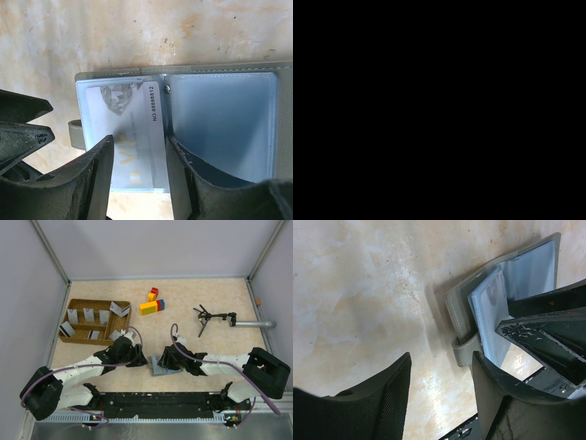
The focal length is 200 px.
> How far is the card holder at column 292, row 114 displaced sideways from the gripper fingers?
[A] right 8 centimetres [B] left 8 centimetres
[A]
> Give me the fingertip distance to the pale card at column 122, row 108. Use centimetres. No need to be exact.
3 centimetres.
